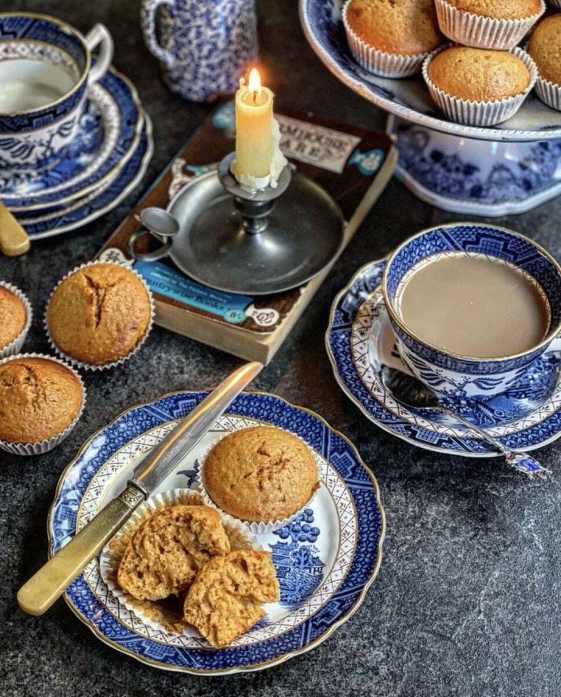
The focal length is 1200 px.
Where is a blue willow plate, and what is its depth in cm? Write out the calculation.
Position in the image: (296, 548)
Endpoints: (51, 512), (379, 556)
Size in pixels = sqrt((379 - 51)^2 + (556 - 512)^2) = 331 px
Actual size ≈ 18.8 cm
Distance = focal length * actual size / size in pixels = 1200 * 18.8 / 331 = 68.2 cm
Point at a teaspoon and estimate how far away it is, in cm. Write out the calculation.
Position in the image: (430, 400)
Endpoints: (380, 372), (545, 476)
Size in pixels = sqrt((545 - 380)^2 + (476 - 372)^2) = 195 px
Actual size ≈ 11.9 cm
Distance = focal length * actual size / size in pixels = 1200 * 11.9 / 195 = 73.2 cm
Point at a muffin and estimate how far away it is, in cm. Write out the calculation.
Position in the image: (168, 557)
Endpoints: (117, 602), (215, 508)
Size in pixels = sqrt((215 - 117)^2 + (602 - 508)^2) = 136 px
Actual size ≈ 7.5 cm
Distance = focal length * actual size / size in pixels = 1200 * 7.5 / 136 = 66.2 cm
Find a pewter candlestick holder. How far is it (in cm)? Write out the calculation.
Position in the image: (249, 232)
Endpoints: (130, 236), (342, 230)
Size in pixels = sqrt((342 - 130)^2 + (236 - 230)^2) = 212 px
Actual size ≈ 14.2 cm
Distance = focal length * actual size / size in pixels = 1200 * 14.2 / 212 = 80.4 cm
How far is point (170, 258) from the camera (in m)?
0.81
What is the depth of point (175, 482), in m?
0.71
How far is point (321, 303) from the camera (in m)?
0.82
